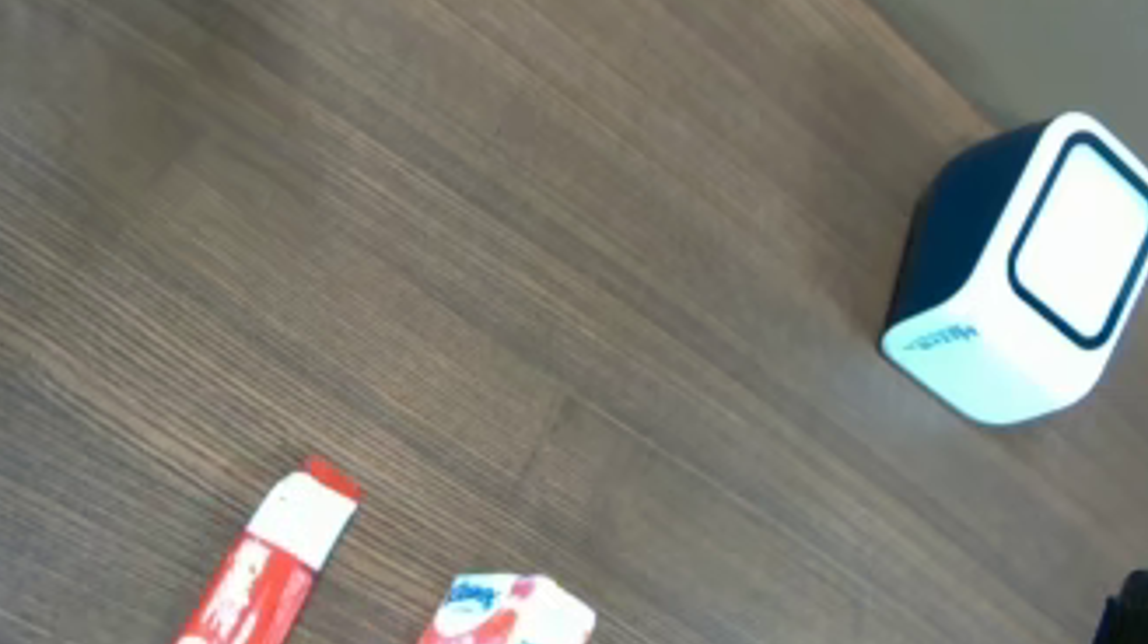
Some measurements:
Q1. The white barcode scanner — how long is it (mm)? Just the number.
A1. 143

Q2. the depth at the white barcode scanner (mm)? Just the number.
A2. 491

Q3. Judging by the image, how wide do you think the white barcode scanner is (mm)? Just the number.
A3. 101

